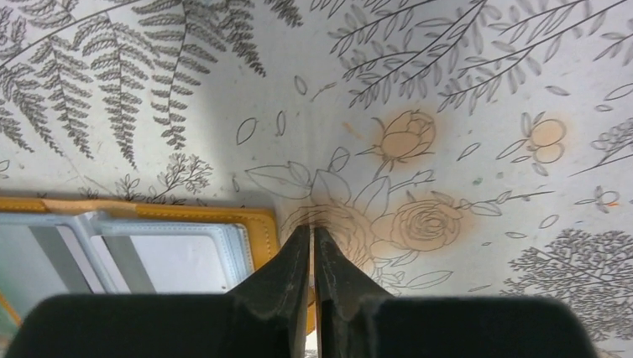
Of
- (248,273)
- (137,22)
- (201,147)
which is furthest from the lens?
(248,273)

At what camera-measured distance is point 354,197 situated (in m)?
0.139

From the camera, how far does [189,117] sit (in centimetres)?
12.9

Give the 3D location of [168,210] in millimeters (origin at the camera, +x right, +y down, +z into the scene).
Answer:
(-62, 13, 150)

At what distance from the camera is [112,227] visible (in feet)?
0.498

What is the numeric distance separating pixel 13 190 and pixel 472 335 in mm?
194

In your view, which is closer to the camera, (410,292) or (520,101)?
(520,101)

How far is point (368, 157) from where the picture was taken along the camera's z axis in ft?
0.425

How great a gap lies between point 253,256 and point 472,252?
0.091 meters

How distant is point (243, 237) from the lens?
148mm

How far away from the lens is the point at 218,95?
123 millimetres

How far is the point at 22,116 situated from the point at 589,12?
190 millimetres

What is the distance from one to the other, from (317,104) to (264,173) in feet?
0.114

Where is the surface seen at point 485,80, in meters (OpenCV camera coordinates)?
(0.052, -0.030, 0.112)

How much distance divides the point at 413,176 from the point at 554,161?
4.7cm

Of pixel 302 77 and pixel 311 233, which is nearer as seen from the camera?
pixel 302 77

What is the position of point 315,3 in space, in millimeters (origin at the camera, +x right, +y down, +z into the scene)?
(0, -50, 105)

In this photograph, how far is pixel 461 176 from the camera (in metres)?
0.130

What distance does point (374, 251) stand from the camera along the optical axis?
15.3 cm

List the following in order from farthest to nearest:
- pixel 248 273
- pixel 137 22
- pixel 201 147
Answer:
pixel 248 273
pixel 201 147
pixel 137 22

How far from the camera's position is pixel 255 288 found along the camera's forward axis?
0.083 m
